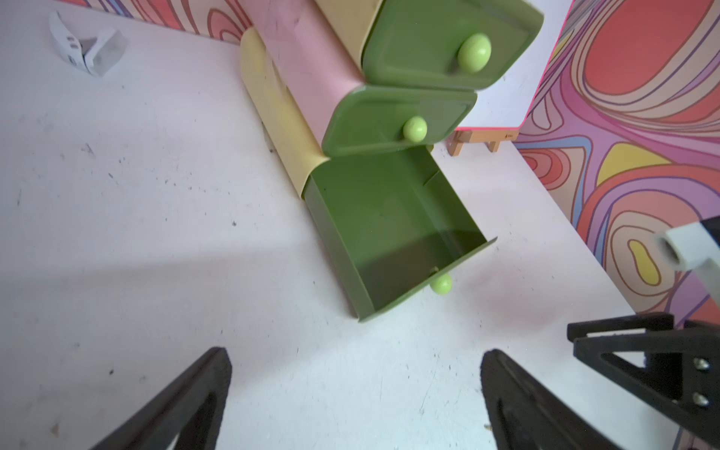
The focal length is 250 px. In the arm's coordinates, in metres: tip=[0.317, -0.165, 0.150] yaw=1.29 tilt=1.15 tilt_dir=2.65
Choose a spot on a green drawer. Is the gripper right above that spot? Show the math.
Green drawer: at (393, 221)
Going straight down, the gripper lands at: (287, 391)
Gap right in the picture ≈ 0.110 m
Gap up in the picture ≈ 0.183 m
Picture right, in the arm's axes = (cos(yaw), sin(yaw)) = (cos(1.29), sin(1.29)) = (0.277, 0.961)
Picture up, in the arm's axes = (-sin(yaw), cos(yaw)) = (-0.961, 0.277)
Move = gap right * picture right + gap up * picture up = 0.110 * (0.277, 0.961) + 0.183 * (-0.961, 0.277) = (-0.145, 0.156) m
Goal = tip + move = (0.317, -0.165) + (-0.145, 0.156) = (0.172, -0.009) m
Length of the move = sqrt((-0.145)^2 + 0.156^2) = 0.213 m
Lined up (within 0.02 m)? 0.213 >= 0.02, so no
